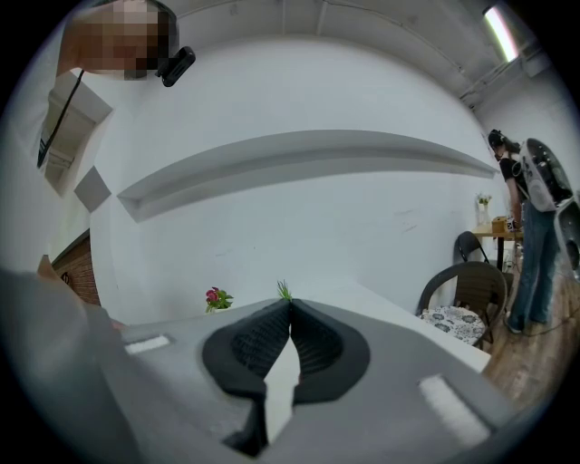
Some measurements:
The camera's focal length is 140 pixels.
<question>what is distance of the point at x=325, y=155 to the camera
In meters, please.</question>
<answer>0.673m.</answer>
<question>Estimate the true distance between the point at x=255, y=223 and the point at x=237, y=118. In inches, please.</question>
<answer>19.5in.</answer>
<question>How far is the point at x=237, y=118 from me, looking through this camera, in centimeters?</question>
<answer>48.8cm.</answer>
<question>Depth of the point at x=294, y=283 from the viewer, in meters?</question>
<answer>0.629m.</answer>
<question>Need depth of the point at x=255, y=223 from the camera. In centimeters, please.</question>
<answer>62.9cm.</answer>
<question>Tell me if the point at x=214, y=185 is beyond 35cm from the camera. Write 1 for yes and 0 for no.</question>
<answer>1</answer>
